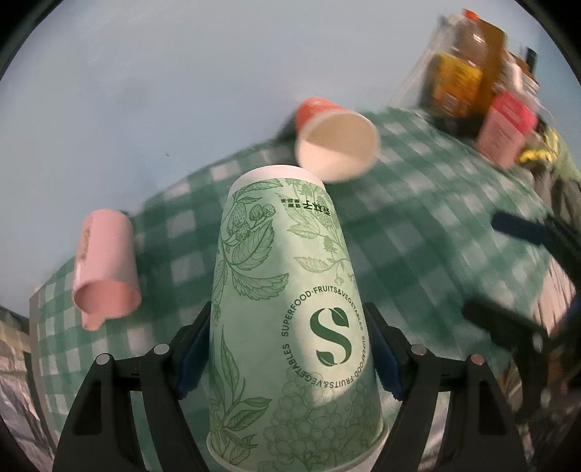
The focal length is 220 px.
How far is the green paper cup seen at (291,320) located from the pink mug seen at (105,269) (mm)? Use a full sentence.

The green paper cup seen at (291,320) and the pink mug seen at (105,269) sit about 167 millimetres from each other.

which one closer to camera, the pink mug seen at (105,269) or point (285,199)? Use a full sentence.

In the comparison between the pink mug seen at (105,269) and point (285,199), the closer to the camera is point (285,199).

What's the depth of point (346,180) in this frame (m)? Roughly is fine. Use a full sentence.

In this image, the depth of point (346,180) is roughly 0.24 metres.

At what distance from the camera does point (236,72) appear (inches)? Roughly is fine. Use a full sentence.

Point (236,72) sits 7 inches from the camera.

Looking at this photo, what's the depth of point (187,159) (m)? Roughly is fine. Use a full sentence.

In camera coordinates, point (187,159) has a depth of 0.25 metres.

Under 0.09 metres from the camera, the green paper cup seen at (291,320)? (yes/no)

yes

